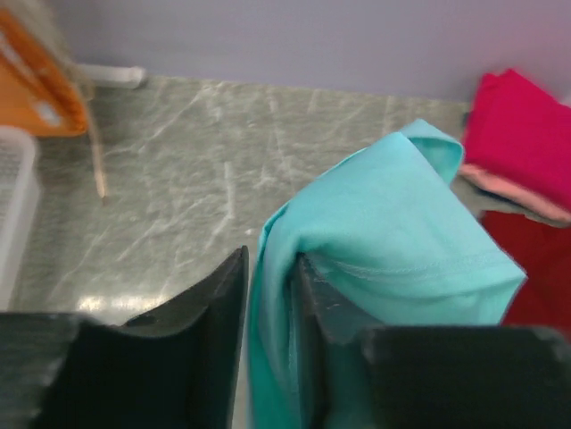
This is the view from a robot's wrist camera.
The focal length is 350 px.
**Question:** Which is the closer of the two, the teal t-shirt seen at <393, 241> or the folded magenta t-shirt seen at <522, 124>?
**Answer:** teal t-shirt

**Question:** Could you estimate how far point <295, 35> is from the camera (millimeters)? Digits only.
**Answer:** 554

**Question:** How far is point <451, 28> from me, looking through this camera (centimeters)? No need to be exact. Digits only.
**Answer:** 55

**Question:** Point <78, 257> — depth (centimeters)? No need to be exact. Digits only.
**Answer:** 50

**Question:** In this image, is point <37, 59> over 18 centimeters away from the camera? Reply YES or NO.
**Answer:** YES

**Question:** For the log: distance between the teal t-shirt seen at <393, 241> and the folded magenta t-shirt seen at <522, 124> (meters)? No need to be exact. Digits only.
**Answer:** 0.59

